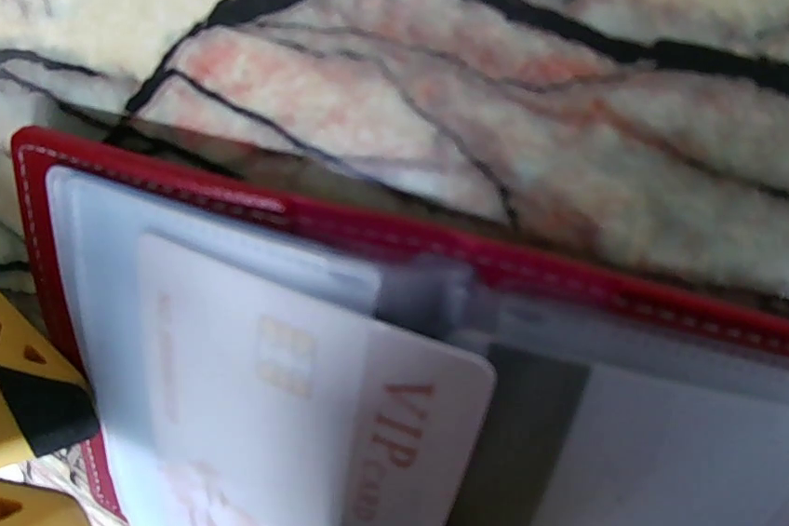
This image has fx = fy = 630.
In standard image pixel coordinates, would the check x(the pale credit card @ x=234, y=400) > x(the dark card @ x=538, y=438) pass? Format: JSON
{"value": "no"}
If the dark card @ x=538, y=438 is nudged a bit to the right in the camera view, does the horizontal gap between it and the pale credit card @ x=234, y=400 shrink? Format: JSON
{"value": "no"}
